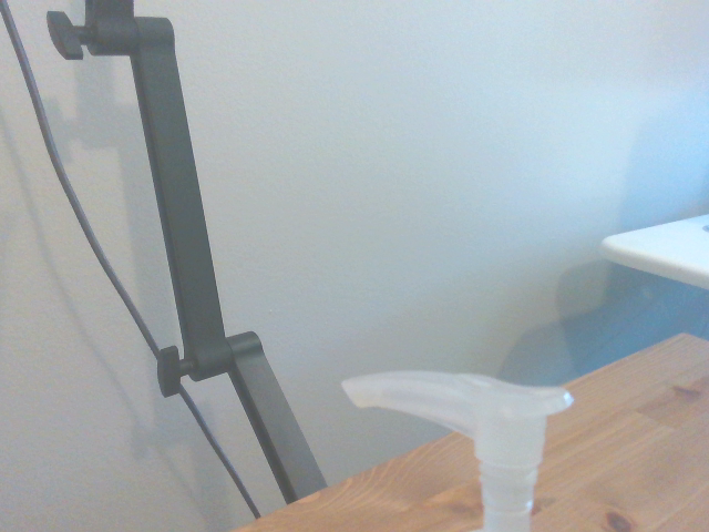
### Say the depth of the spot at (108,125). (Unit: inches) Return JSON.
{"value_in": 21.1}

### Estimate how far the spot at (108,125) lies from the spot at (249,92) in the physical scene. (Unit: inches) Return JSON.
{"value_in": 5.0}

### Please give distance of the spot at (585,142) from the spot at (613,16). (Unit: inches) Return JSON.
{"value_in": 6.3}

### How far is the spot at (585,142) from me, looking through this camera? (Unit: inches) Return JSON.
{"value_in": 35.5}

